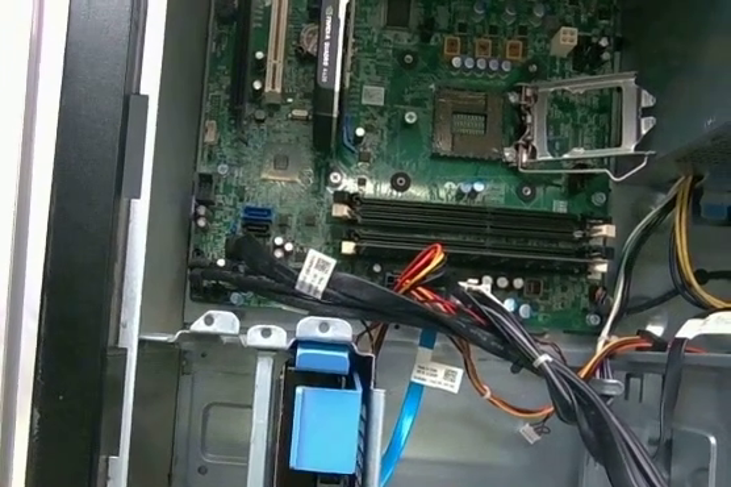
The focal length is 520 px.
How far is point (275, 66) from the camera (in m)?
0.296
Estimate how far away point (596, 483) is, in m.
0.259
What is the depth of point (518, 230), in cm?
29.8
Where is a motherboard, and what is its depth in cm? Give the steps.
Pixel: (367, 124)
Opposite edges: (202, 137), (594, 166)
Size in the image = sqrt((594 - 202)^2 + (166 - 137)^2) = 393 px
Actual size: about 22.5 cm
Depth = focal length * actual size / size in the image = 520 * 22.5 / 393 = 29.8 cm
